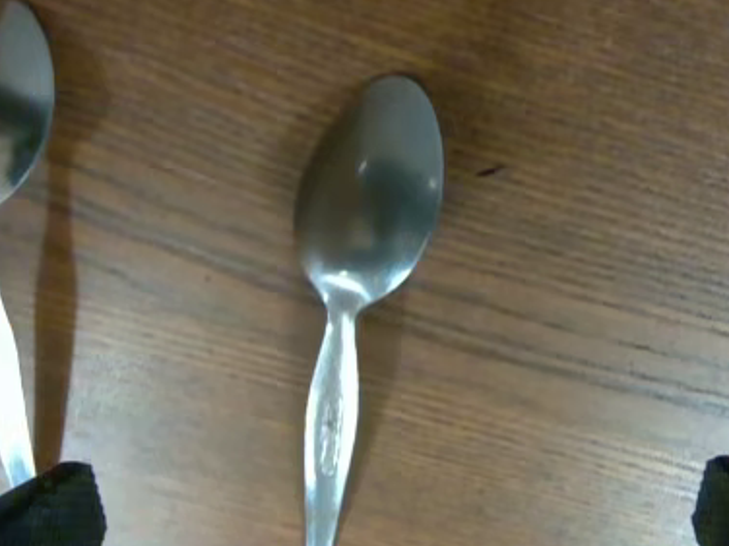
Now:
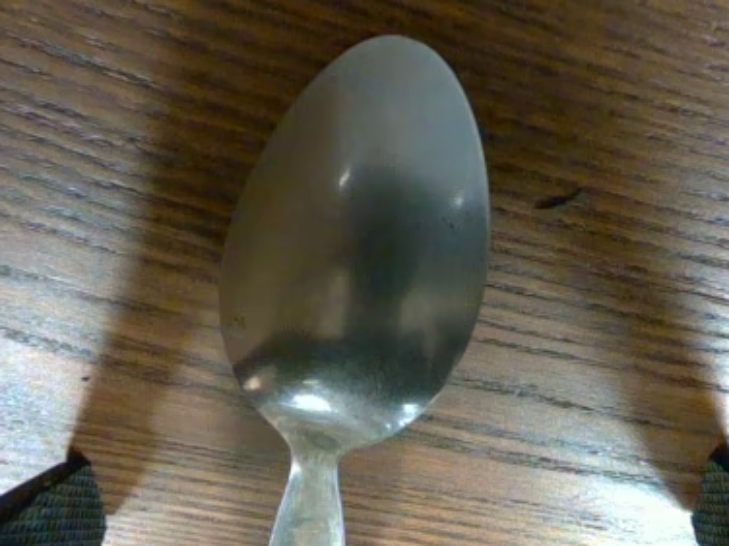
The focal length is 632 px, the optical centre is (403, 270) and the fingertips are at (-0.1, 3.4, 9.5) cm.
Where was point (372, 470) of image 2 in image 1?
[381, 355]
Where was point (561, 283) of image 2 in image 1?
[494, 225]
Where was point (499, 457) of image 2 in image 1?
[462, 348]
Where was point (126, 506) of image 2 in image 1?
[220, 373]
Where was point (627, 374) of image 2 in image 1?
[542, 290]
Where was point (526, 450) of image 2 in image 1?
[480, 343]
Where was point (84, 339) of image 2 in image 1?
[210, 252]
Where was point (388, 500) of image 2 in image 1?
[390, 377]
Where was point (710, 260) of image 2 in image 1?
[587, 213]
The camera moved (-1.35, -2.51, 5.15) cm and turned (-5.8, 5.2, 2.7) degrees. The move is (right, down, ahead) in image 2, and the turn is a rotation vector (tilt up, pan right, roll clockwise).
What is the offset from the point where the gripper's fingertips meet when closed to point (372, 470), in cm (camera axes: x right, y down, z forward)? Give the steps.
Same point in image 1: (381, 355)
Lens distortion: small
Without the rotation = (381, 355) rotated by (5.8, -5.2, -2.7) degrees = (326, 293)
Shift in y = 293 - 470 = -177 px
Pixels from centre = 293 - 270 = 23 px
Depth = (focal length * move down - pixels from centre * move ahead) / shift = (632 * (-2.51) - 23 * 5.15) / (-177) = (-1586.32 - 118.45) / (-177) = -1704.77 / (-177) = 9.6 cm
Right of the camera = (x - centre x) * depth / focal length = (372 - 403) * 9.6 / 632 = -0.5 cm
Down from the camera = (y - centre y) * depth / focal length = (470 - 270) * 9.6 / 632 = 3.0 cm
From the fingertips = (right, down, depth) - fingertips = (-0.5, 3.0, 9.6) - (-0.1, 3.4, 9.5) = (-0.4, -0.4, 0.1) cm
Between the fingers? yes
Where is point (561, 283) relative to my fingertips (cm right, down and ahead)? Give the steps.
Same point in image 1: (494, 225)
Lens distortion: small
Without the rotation = (494, 225) rotated by (5.8, -5.2, -2.7) degrees = (433, 158)
Shift in x = 433 - 561 = -128 px
Pixels from centre = 433 - 403 = 30 px
Depth = (focal length * move right - pixels from centre * move ahead) / shift = (632 * (-1.35) - 30 * 5.15) / (-128) = (-853.2 - 154.5) / (-128) = -1007.7 / (-128) = 7.9 cm
Right of the camera = (x - centre x) * depth / focal length = (561 - 403) * 7.9 / 632 = 2.0 cm
Down from the camera = (y - centre y) * depth / focal length = (283 - 270) * 7.9 / 632 = 0.2 cm
From the fingertips = (right, down, depth) - fingertips = (2.0, 0.2, 7.9) - (-0.1, 3.4, 9.5) = (2.1, -3.2, -1.6) cm
Between the fingers? no
